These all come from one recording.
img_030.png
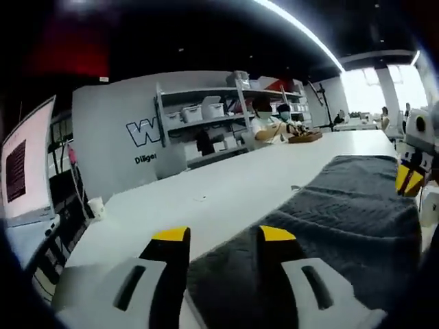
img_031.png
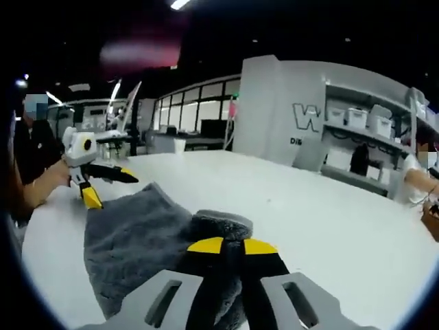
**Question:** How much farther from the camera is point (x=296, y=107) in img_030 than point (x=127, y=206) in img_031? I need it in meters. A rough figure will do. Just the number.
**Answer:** 3.5

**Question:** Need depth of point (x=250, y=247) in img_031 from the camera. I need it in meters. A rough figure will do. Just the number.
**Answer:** 0.1

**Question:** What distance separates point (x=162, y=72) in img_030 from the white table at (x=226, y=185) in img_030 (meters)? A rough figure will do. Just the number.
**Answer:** 3.1

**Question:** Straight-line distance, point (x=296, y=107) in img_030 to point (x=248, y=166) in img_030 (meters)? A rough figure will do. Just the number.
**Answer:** 3.9

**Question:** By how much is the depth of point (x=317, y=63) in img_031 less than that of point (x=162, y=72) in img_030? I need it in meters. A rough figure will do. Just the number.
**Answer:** 0.7

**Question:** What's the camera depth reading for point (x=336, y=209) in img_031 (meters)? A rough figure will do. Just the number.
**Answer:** 0.3

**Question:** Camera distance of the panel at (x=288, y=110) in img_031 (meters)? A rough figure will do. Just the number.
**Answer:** 2.4

